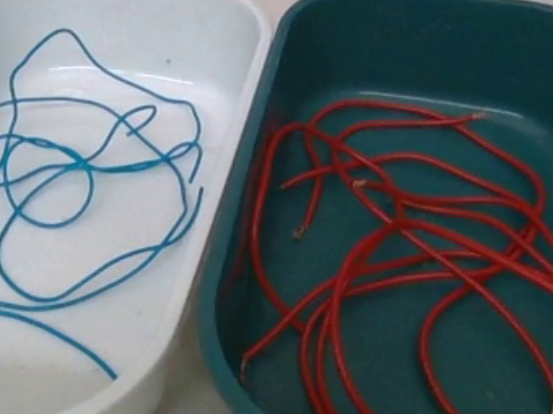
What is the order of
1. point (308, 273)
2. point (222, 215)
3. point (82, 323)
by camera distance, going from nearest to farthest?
point (222, 215), point (82, 323), point (308, 273)

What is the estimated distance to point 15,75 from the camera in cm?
34.7

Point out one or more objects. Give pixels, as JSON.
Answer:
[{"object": "blue cable", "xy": [44, 172]}]

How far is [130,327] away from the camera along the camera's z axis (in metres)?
0.258

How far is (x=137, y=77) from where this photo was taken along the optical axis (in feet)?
1.174

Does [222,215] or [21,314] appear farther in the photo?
[21,314]

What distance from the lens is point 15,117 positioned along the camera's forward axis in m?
0.321

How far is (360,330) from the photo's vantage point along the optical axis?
26.3 cm

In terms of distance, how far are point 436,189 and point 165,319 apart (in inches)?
6.76

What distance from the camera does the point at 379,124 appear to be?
0.343 meters

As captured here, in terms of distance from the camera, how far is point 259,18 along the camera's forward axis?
0.300 meters

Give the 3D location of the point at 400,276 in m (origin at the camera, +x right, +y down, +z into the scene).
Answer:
(0.052, 0.029, 0.275)

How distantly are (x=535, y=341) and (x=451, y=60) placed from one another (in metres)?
0.152

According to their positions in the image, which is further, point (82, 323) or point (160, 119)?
point (160, 119)

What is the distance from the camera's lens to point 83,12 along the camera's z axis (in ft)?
1.115

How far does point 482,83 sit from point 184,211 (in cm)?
17.4

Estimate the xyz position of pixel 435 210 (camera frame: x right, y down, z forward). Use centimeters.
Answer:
(7.3, 0.1, 30.4)

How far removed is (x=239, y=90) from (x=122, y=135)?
6.6 cm
